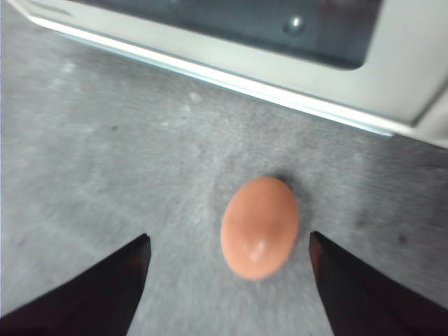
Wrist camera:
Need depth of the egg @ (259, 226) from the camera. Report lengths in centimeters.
17.1 centimeters

